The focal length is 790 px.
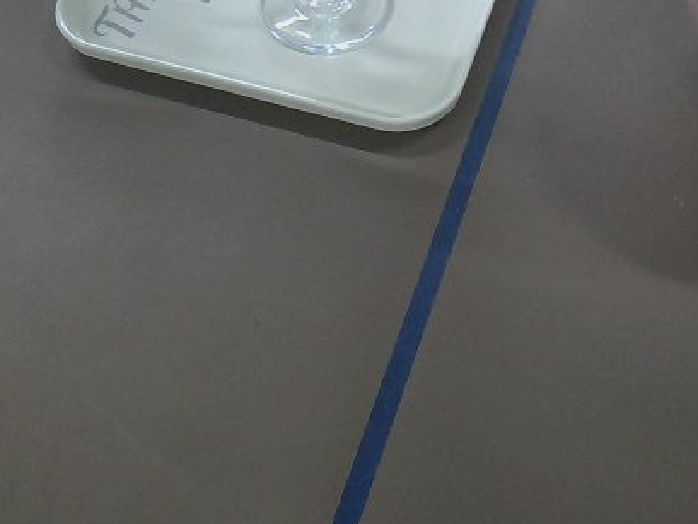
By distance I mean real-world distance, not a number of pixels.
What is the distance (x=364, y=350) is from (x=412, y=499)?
0.214ft

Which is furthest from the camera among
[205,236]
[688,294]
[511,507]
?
[205,236]

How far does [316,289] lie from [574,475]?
133mm

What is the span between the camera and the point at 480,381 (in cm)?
32.6

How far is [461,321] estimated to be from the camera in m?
0.340

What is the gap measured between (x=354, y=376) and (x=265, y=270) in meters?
0.065

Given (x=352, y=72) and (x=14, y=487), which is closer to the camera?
(x=14, y=487)

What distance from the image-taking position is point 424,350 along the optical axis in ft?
1.096

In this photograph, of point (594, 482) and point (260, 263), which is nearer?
point (594, 482)

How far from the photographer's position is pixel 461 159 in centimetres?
38.1

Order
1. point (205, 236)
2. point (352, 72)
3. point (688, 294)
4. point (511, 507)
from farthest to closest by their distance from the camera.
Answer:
point (352, 72)
point (205, 236)
point (688, 294)
point (511, 507)

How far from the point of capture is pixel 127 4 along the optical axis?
0.441 m

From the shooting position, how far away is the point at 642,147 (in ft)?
1.240

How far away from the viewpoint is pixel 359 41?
0.418 m

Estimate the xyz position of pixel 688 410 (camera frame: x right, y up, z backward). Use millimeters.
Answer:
(136, -60, -315)

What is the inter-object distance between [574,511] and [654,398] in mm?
58

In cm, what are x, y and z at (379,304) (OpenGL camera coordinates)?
(1.3, -1.9, -34.6)

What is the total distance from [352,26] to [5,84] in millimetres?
184

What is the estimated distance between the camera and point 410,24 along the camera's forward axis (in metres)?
0.424

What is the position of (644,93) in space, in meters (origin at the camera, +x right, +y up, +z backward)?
(0.146, 0.084, -0.394)

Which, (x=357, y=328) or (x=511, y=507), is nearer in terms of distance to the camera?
(x=511, y=507)

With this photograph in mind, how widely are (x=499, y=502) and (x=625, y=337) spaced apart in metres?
0.090

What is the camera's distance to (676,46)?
40.7 centimetres
